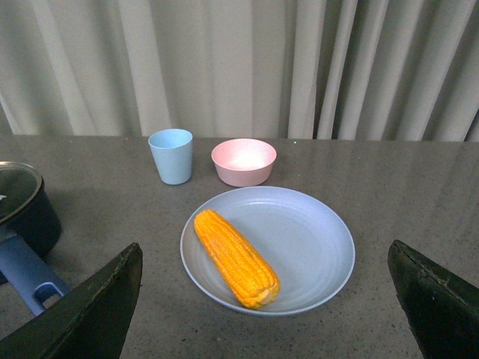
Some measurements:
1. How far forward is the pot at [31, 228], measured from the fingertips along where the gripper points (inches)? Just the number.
8.6
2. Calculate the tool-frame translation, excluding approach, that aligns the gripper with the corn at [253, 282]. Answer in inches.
right: 0.2, then down: 7.0
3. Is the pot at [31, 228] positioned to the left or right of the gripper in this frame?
left
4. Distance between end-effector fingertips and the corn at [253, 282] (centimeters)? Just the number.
23.0
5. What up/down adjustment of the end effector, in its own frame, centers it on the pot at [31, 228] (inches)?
down: 6.6
